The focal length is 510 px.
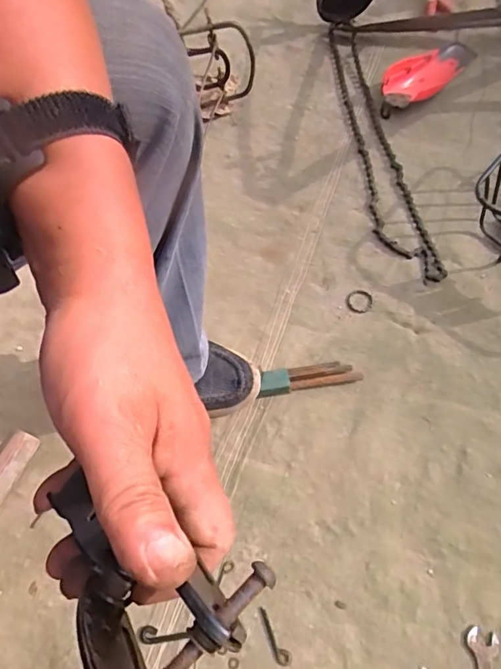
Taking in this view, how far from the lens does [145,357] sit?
0.197 meters

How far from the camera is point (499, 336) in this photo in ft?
2.202

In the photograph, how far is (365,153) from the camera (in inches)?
31.51

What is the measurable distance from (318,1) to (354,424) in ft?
2.446

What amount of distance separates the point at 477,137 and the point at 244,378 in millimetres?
519

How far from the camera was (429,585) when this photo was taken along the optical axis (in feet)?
1.897

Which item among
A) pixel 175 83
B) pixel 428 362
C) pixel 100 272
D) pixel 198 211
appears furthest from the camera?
pixel 428 362

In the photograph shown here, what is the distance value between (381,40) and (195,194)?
26.30 inches

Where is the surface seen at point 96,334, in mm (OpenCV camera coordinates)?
(-58, 0, 189)

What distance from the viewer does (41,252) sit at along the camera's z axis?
0.218m

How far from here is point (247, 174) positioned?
829mm

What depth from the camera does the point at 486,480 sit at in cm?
61.0

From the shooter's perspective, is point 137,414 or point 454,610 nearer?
point 137,414

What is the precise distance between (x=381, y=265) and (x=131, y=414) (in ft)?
2.010

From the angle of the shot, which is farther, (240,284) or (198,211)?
(240,284)

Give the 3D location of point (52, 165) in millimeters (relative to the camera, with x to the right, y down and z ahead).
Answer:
(-83, -71, 211)

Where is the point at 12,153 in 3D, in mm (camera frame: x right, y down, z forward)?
(-100, -76, 213)

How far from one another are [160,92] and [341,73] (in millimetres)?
656

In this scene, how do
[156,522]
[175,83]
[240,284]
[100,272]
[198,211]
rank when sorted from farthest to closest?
[240,284] > [198,211] > [175,83] > [100,272] > [156,522]

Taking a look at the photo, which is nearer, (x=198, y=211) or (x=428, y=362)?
(x=198, y=211)

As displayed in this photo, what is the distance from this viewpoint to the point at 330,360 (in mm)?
690

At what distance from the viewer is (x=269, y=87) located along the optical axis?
89.9 centimetres

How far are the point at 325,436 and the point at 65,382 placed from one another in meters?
0.512
